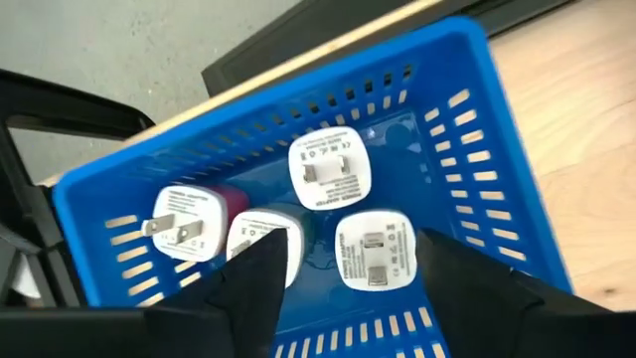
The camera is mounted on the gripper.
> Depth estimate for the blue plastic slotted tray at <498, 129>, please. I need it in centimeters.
~9 cm.
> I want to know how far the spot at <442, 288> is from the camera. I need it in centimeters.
~9 cm.
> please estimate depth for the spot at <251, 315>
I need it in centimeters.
~7 cm.
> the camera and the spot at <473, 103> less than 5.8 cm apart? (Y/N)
N.
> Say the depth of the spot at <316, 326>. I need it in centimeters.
~16 cm.
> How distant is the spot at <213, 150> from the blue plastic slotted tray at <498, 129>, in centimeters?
~10 cm.
